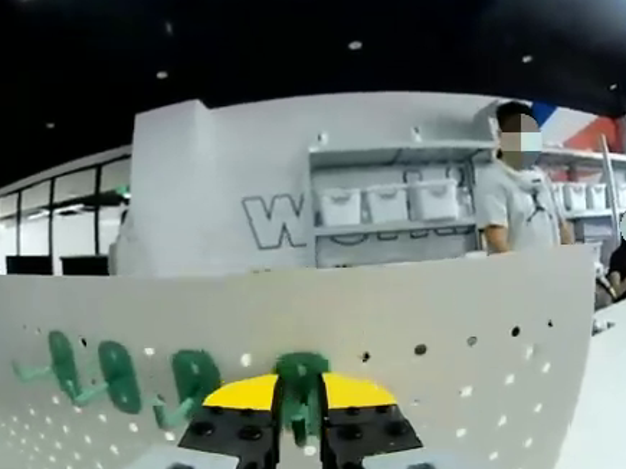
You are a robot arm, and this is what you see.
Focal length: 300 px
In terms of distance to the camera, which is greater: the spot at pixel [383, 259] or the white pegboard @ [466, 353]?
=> the spot at pixel [383, 259]
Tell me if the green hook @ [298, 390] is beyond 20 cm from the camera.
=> no
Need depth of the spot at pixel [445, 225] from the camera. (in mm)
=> 2005 mm
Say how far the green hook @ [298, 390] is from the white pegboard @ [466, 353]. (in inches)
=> 3.1 in
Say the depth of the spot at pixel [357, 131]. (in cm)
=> 267.1 cm
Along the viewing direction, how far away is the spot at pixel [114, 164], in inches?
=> 130.2 in
